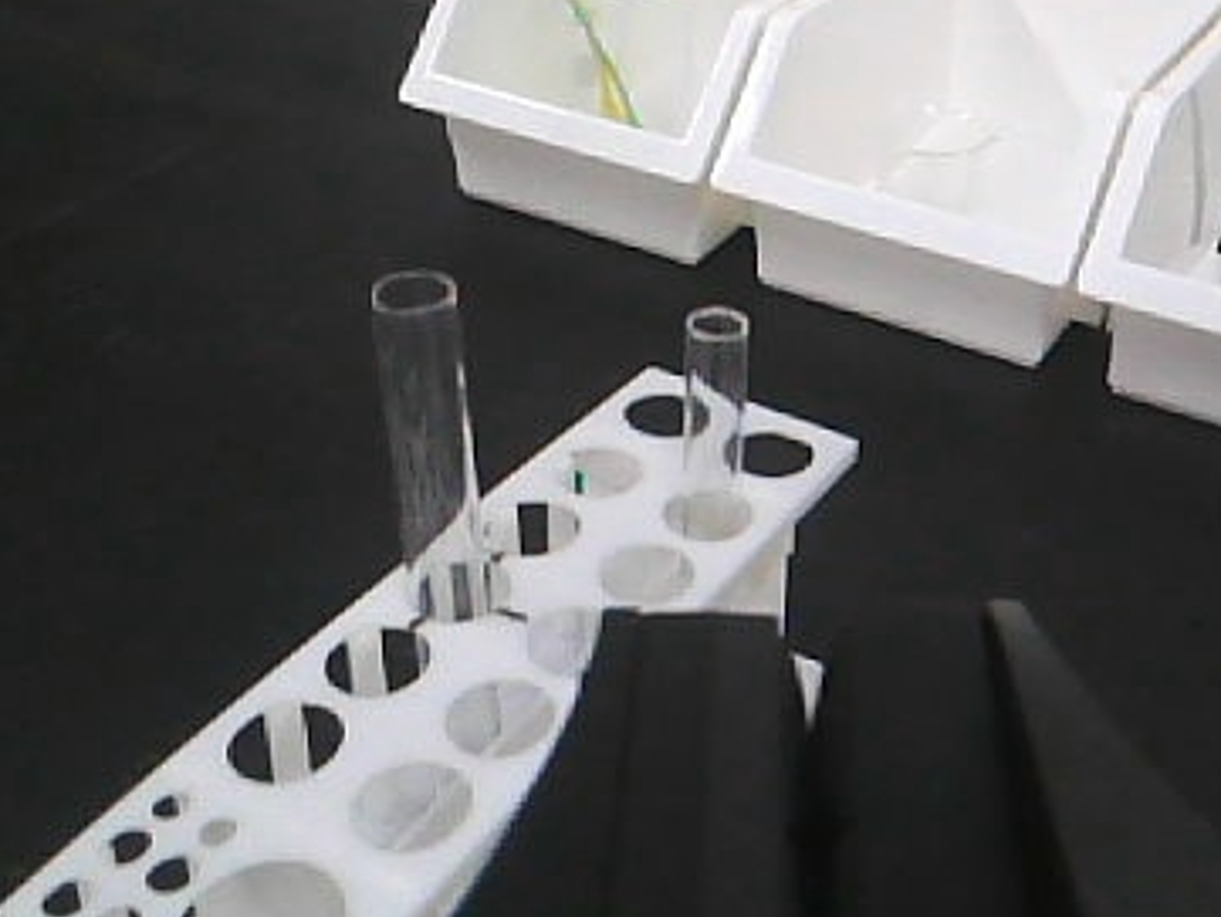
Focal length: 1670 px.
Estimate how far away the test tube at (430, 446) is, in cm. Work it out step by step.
True span ≈ 1.8 cm
Endpoints: (390, 451), (471, 441)
Apparent span = √((471 - 390)² + (451 - 441)²) = 82 px
Distance from the camera = focal length × true span / apparent span = 1670 × 1.8 / 82 = 36.7 cm
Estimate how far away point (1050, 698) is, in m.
0.10
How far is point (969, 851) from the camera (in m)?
0.09
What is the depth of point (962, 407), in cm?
68.7
